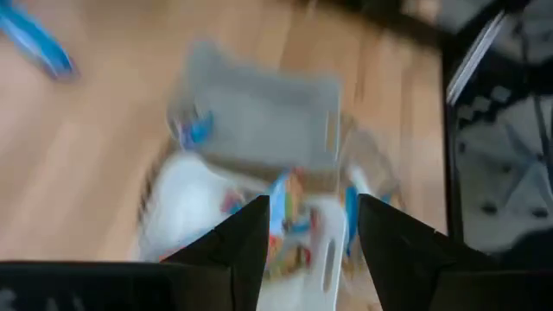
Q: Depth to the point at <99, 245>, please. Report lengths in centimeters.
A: About 31.0 centimeters from the camera.
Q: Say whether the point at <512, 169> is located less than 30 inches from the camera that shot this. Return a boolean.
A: false
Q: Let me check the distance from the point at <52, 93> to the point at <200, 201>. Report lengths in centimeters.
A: approx 23.2 centimeters
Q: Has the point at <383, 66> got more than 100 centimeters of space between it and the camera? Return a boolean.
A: false
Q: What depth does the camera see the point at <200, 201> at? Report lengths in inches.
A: The point at <200, 201> sits about 13.7 inches away.
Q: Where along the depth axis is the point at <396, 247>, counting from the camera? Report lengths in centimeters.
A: 7.2 centimeters.
